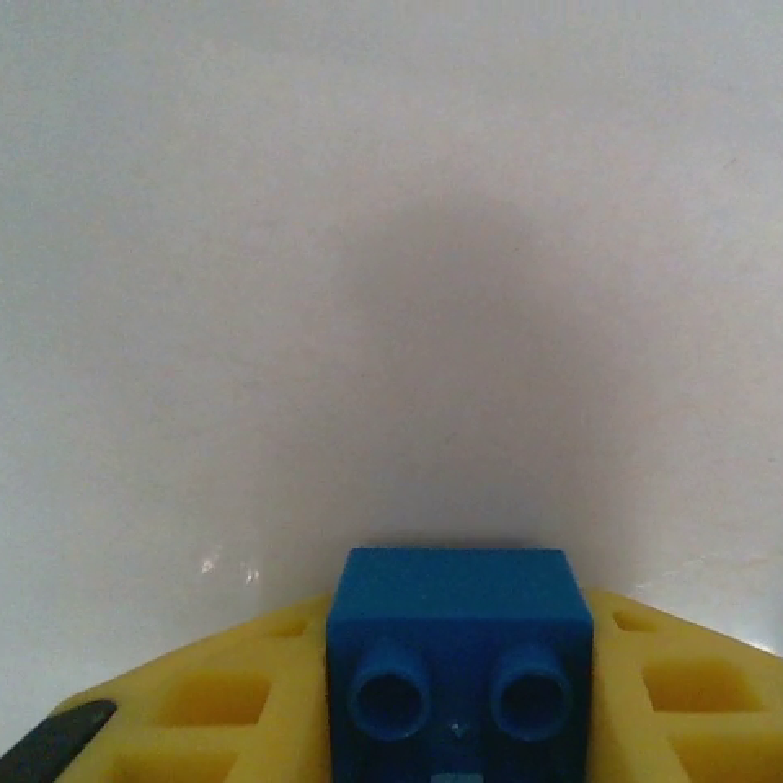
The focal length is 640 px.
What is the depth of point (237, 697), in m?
0.07
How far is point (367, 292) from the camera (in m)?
0.09
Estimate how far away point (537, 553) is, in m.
0.09
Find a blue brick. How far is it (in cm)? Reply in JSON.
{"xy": [457, 627], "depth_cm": 7.3}
